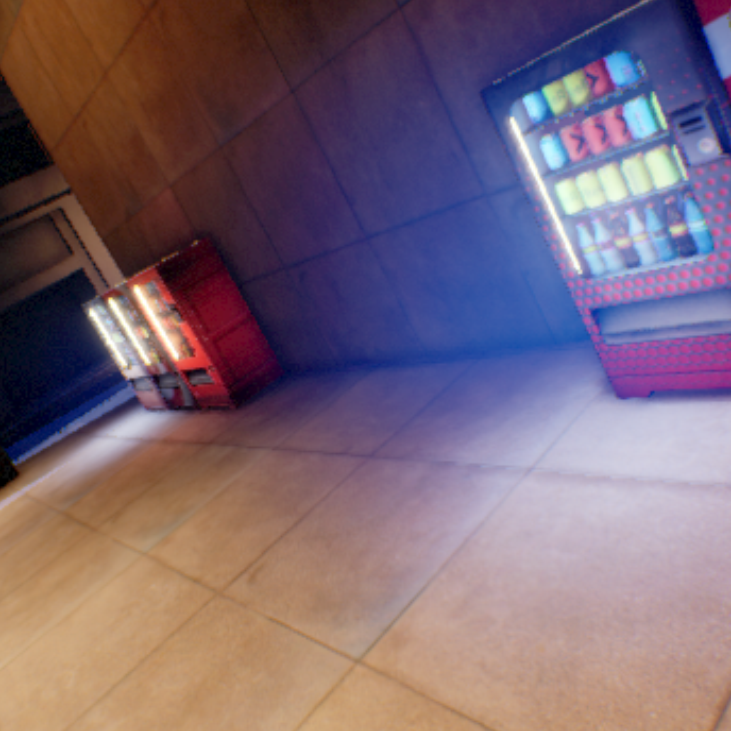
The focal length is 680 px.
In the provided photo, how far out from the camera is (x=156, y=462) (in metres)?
8.02

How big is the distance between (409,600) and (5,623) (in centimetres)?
412

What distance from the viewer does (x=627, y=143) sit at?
3.64 m

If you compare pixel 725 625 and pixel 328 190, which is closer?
pixel 725 625

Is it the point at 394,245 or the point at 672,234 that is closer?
the point at 672,234

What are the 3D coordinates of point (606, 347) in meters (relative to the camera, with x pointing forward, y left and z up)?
(4.22, -1.41, 0.12)

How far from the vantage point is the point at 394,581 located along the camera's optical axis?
373 cm

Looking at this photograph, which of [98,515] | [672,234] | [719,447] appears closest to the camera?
[719,447]

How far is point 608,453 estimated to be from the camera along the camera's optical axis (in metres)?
3.90

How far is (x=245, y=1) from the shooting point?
577 centimetres

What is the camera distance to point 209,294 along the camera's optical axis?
8349 mm

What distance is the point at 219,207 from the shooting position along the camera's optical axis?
25.7 ft

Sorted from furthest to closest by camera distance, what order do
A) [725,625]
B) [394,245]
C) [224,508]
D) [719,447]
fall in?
[394,245]
[224,508]
[719,447]
[725,625]

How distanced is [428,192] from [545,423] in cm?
220

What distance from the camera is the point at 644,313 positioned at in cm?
399

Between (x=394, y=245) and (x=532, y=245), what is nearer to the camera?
(x=532, y=245)

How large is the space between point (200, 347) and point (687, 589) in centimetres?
647

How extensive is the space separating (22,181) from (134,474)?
58.4 ft

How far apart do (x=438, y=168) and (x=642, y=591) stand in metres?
3.55

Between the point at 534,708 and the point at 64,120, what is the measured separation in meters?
9.68

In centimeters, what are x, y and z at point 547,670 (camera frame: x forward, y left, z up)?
(276, -68, -118)

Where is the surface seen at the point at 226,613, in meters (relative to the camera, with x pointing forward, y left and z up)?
(4.20, 0.88, -1.53)

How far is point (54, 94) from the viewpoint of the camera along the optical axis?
9.15 meters
